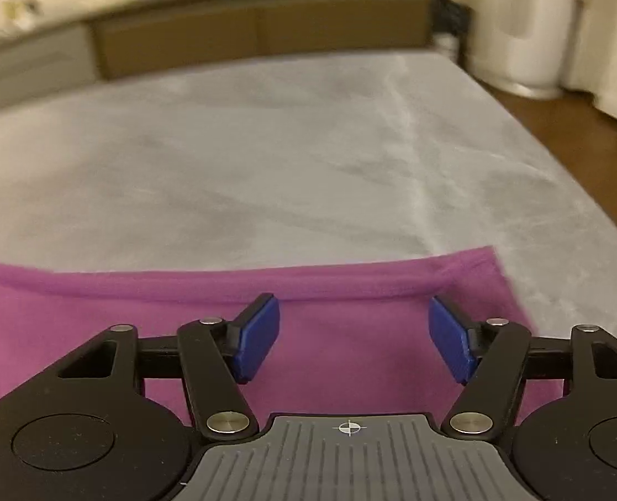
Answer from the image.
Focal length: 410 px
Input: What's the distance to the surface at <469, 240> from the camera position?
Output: 253 mm
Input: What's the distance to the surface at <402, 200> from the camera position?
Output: 281 mm
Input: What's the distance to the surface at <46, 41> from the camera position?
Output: 1143 mm
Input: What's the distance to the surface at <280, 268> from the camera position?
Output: 239 mm
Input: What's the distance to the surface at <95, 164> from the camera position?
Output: 327 mm
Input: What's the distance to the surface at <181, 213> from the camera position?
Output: 279 mm
